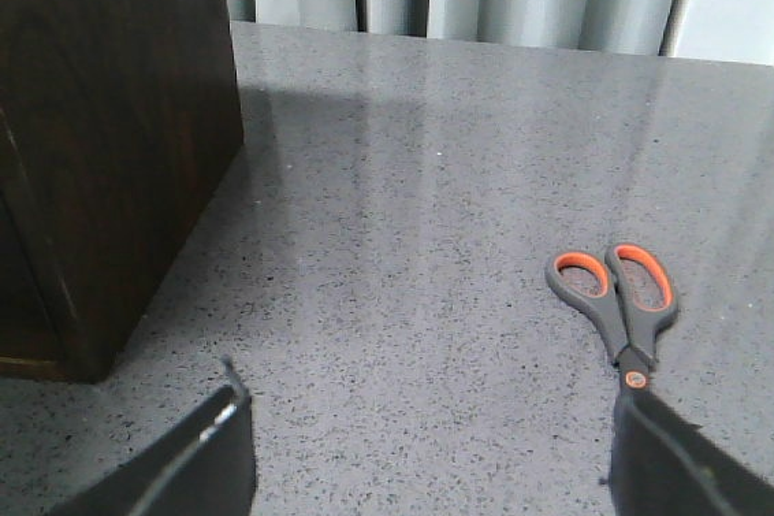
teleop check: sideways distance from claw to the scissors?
From here, 111 mm to the right.

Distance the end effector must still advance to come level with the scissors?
Approx. 250 mm.

